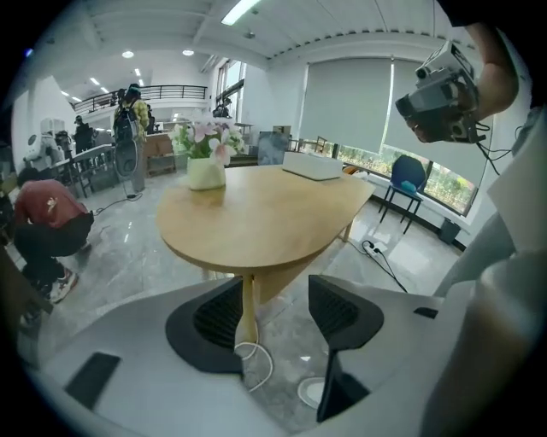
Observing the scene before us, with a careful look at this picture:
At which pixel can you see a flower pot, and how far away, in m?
(206, 170), 0.284 m

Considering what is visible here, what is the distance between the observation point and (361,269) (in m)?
0.690

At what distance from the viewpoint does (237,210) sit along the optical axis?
242mm

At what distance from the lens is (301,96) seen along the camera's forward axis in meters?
2.239

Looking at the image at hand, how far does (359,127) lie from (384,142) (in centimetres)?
50.7

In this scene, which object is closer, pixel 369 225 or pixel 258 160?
pixel 369 225

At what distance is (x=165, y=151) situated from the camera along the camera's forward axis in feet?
6.019

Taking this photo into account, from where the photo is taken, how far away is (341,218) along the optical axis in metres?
0.256

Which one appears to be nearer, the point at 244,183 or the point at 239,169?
the point at 244,183

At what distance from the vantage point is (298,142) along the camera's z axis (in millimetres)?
2505

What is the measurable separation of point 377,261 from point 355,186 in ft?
2.002

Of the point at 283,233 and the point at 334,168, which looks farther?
the point at 334,168

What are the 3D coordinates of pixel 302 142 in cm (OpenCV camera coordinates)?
(57.9, -151.2, 240.3)

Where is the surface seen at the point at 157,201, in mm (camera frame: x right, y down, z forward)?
(-1296, -167, 1156)

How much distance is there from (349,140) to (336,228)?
8.608 ft

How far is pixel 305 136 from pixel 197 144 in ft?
9.971

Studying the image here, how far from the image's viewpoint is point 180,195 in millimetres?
270

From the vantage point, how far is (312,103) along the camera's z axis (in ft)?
7.256

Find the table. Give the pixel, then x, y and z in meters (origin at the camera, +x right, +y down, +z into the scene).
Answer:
(257,212), at (-0.030, -0.006, 0.242)
